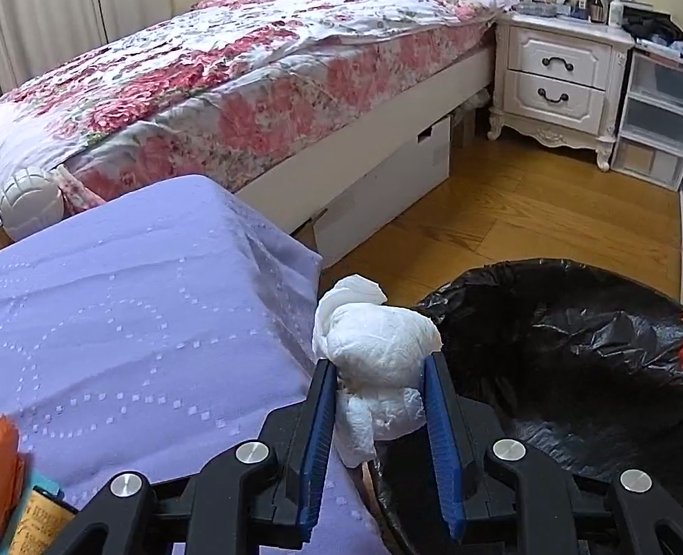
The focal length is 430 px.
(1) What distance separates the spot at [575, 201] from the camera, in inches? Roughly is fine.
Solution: 50 in.
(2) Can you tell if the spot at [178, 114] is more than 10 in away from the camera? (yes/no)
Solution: Yes.
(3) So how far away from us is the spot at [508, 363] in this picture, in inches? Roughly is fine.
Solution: 13 in.
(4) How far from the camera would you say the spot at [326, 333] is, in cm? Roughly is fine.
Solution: 12 cm.
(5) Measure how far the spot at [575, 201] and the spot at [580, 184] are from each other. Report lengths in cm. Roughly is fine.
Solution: 14 cm.
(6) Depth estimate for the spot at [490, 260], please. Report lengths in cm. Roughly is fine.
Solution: 112 cm.
